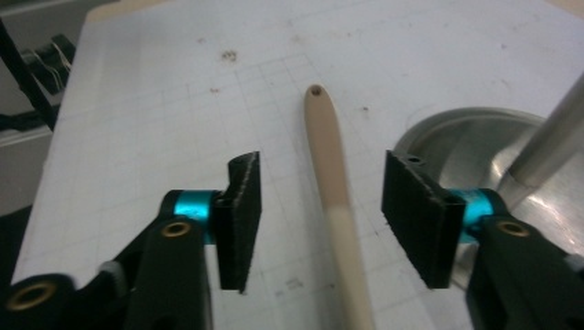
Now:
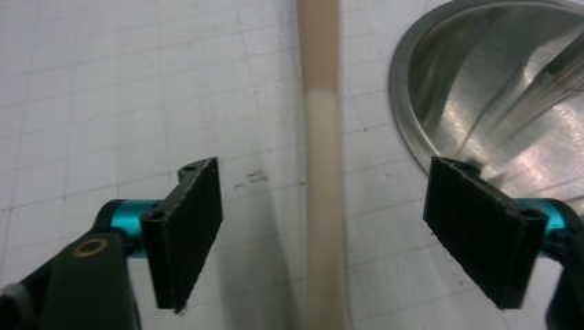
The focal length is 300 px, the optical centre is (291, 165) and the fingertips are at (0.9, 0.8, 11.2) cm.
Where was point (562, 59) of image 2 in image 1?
[517, 165]
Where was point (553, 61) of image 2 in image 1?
[511, 166]
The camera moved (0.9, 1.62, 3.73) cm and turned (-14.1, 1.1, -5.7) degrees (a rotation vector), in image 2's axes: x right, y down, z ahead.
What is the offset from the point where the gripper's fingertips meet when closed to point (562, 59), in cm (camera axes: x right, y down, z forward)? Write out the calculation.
Same point in image 1: (517, 165)
Lens distortion: small
Without the rotation = (517, 165) rotated by (14.1, -1.1, 5.7) degrees = (515, 113)
Shift in y = 113 − 59 = 54 px
Pixels from centre = 113 − 165 = -52 px
Depth = (focal length × move down − pixels from centre × move ahead) ÷ shift = (300 × 1.62 − (-52) × 3.73) ÷ 54 = (486 − (-193.96)) ÷ 54 = 679.96 ÷ 54 = 12.6 cm
Right of the camera = (x − centre x) × depth ÷ focal length = (562 − 291) × 12.6 ÷ 300 = 11.4 cm
Down from the camera = (y − centre y) × depth ÷ focal length = (59 − 165) × 12.6 ÷ 300 = -4.5 cm
From the fingertips = (right, down, depth) − fingertips = (11.4, -4.5, 12.6) − (0.9, 0.8, 11.2) = (10.5, -5.3, 1.4) cm
Is that point where the fingertips would close? no
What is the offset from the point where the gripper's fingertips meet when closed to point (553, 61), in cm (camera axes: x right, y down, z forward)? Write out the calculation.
Same point in image 1: (511, 166)
Lens distortion: small
Without the rotation = (511, 166) rotated by (14.1, -1.1, 5.7) degrees = (509, 113)
Shift in y = 113 − 61 = 52 px
Pixels from centre = 113 − 165 = -52 px
Depth = (focal length × move down − pixels from centre × move ahead) ÷ shift = (300 × 1.62 − (-52) × 3.73) ÷ 52 = (486 − (-193.96)) ÷ 52 = 679.96 ÷ 52 = 13.1 cm
Right of the camera ≈ 11.6 cm
Down from the camera ≈ -4.6 cm
From the fingertips = (right, down, depth) − fingertips = (11.6, -4.6, 13.1) − (0.9, 0.8, 11.2) = (10.7, -5.4, 1.9) cm
Is that point where the fingertips would close? no
